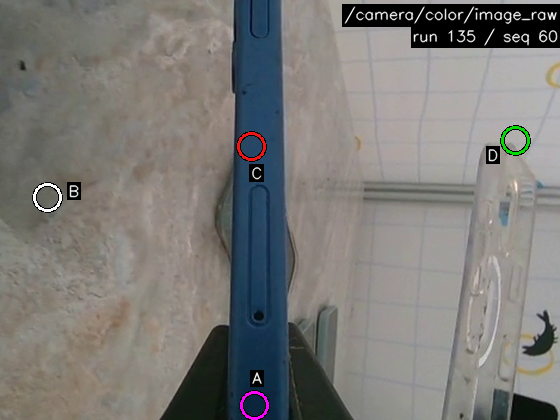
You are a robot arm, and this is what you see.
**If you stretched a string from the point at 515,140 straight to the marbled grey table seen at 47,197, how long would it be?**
~79.6 cm.

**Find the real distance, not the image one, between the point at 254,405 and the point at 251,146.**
~3.9 cm.

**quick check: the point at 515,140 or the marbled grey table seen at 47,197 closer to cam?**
The marbled grey table seen at 47,197.

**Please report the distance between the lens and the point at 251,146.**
~7.7 cm.

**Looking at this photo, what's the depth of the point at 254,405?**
~6.5 cm.

